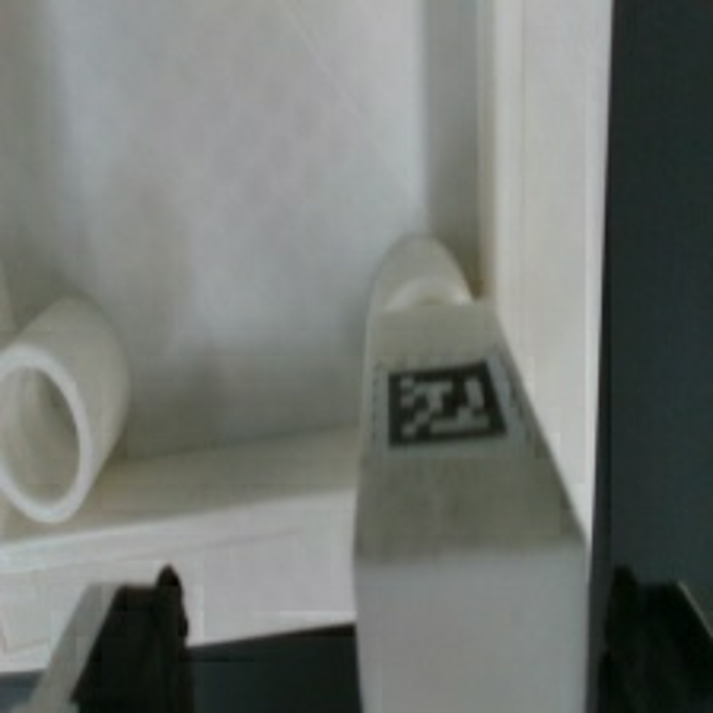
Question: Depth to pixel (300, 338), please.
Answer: approximately 6.8 inches

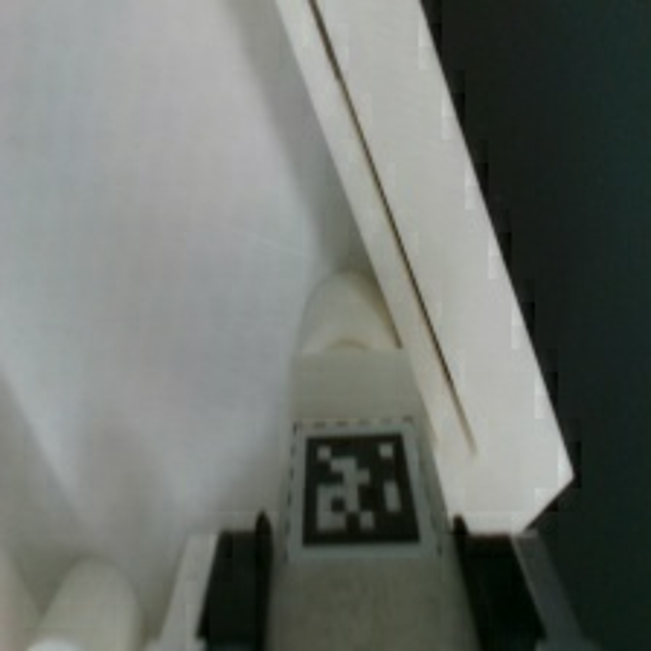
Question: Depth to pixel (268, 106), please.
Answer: approximately 5.7 inches

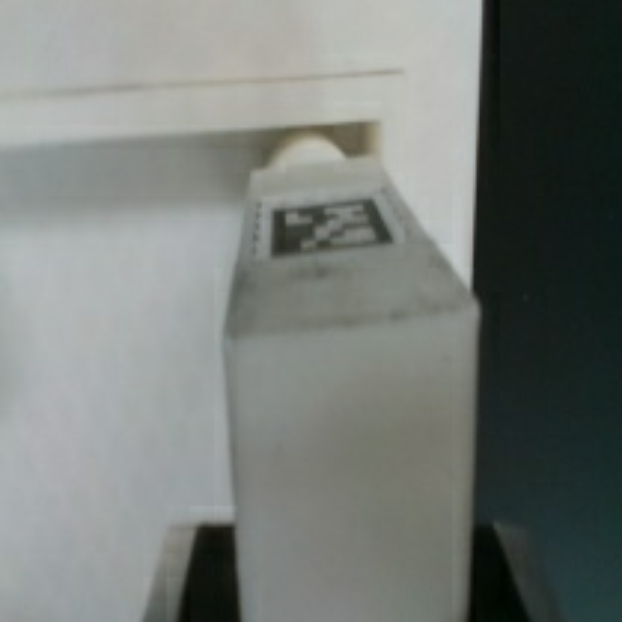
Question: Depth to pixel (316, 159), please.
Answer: approximately 5.2 inches

